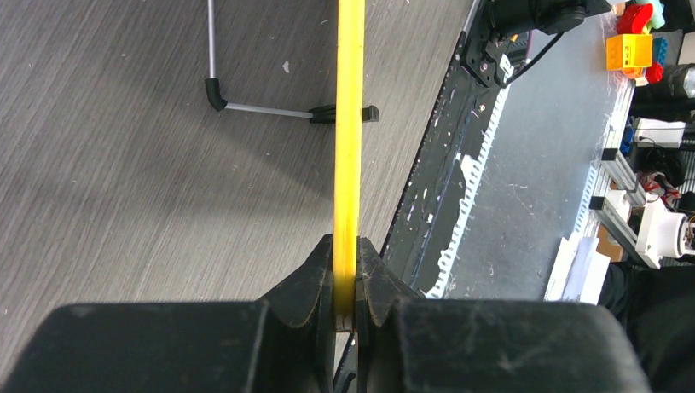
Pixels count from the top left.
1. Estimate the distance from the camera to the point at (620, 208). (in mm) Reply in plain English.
About 843 mm.
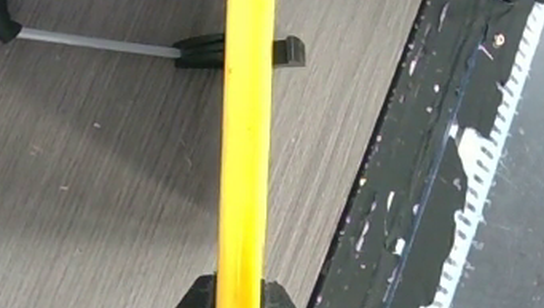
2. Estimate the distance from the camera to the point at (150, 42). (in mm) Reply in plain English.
About 355 mm.
